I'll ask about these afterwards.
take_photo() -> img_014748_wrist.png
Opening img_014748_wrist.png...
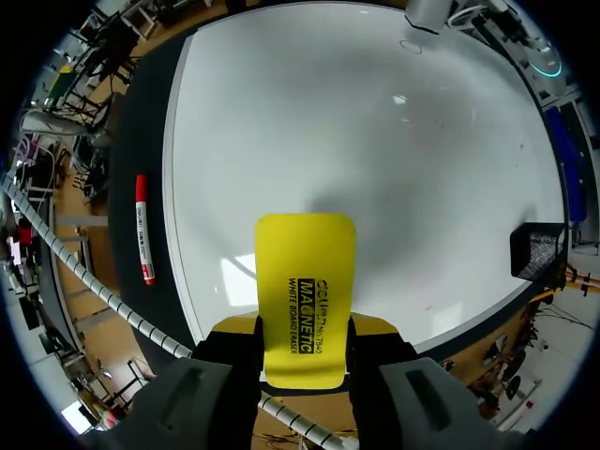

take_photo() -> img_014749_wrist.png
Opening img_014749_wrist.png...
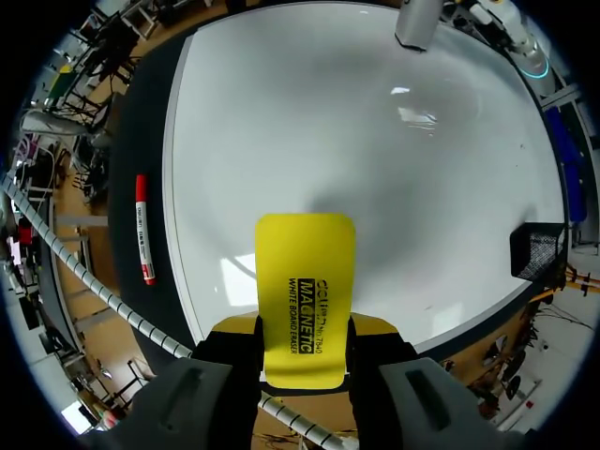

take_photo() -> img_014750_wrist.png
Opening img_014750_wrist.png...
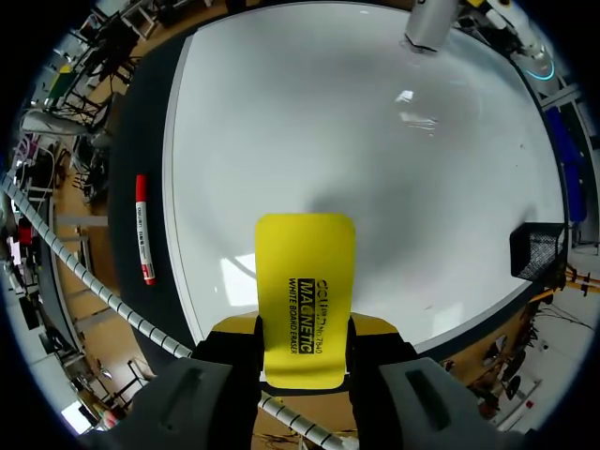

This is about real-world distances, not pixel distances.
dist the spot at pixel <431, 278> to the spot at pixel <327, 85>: 24 cm
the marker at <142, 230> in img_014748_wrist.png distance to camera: 19 cm
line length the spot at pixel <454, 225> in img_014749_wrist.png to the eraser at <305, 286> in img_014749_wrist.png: 19 cm
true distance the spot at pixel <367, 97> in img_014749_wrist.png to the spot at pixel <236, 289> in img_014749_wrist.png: 25 cm
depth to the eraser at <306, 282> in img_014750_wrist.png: 9 cm
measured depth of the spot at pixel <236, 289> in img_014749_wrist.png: 19 cm
